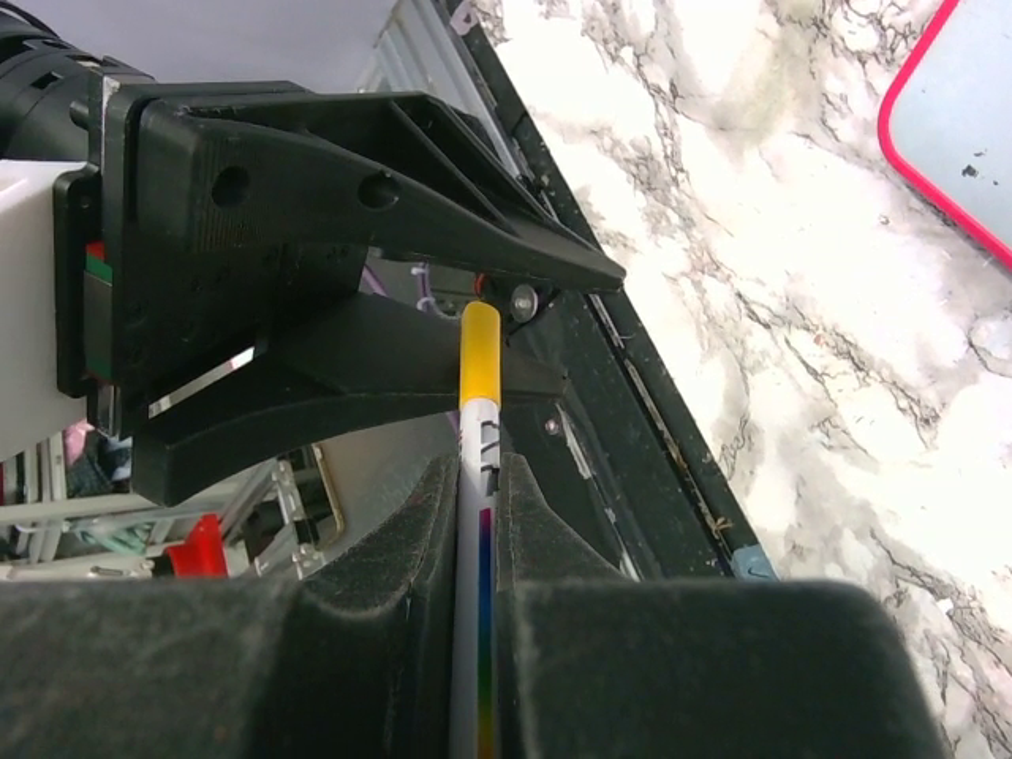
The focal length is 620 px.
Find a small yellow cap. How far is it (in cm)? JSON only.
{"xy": [479, 323], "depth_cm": 18.3}
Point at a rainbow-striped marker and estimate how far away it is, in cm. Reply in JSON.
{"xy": [483, 388], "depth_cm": 16.3}
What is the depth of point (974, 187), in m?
0.261
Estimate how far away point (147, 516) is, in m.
1.832
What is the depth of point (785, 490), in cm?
35.4
